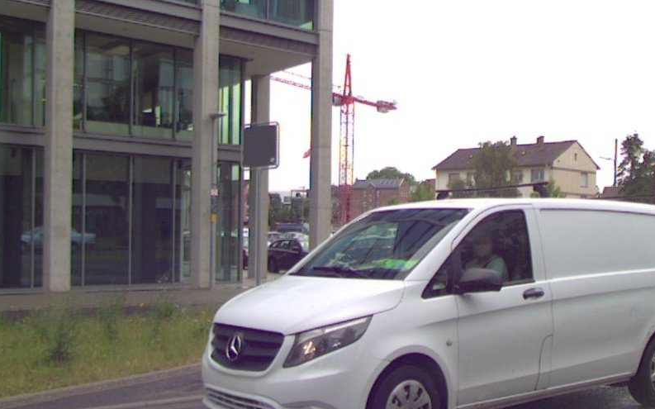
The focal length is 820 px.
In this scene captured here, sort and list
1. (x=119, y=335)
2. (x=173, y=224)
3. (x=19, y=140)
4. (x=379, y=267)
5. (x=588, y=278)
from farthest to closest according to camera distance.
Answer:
1. (x=173, y=224)
2. (x=19, y=140)
3. (x=119, y=335)
4. (x=588, y=278)
5. (x=379, y=267)

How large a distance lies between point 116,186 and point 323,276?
57.1 feet

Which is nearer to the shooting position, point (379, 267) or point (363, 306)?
point (363, 306)

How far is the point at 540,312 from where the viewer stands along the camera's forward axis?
6.47m

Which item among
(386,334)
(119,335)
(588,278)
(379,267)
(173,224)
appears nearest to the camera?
(386,334)

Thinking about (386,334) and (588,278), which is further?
(588,278)

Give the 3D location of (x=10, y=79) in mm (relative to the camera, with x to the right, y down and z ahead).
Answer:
(-8670, -3269, 22748)

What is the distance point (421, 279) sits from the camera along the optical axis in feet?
19.6

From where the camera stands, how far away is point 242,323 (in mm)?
6482

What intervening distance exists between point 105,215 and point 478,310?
18220mm

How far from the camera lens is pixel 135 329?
37.9 ft

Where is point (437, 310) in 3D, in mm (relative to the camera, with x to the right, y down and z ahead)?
(791, 733, 5863)

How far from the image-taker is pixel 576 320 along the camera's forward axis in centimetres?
670

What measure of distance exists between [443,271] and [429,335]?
0.52 metres

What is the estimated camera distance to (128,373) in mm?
8575

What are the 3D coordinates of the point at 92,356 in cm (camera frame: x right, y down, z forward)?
(-257, 160, 896)

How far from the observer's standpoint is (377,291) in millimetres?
5878

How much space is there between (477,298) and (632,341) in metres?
1.98

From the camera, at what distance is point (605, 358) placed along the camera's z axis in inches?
272

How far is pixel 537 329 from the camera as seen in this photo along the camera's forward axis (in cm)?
641

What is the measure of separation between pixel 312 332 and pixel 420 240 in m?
2.55

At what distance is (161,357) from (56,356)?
1.14 m

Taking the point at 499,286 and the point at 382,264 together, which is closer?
the point at 499,286
